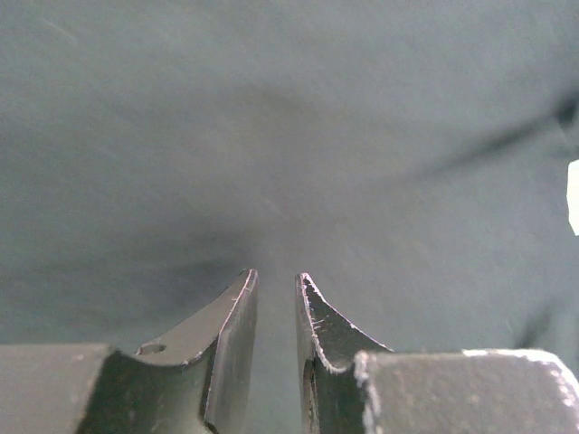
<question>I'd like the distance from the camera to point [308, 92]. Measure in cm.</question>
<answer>Approx. 17.2 centimetres.</answer>
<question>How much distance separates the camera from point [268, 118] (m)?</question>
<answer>Approx. 0.167 metres.</answer>
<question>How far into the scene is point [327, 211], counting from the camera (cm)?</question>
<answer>Approx. 19.2 centimetres.</answer>
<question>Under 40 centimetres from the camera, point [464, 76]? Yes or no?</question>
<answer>Yes.</answer>
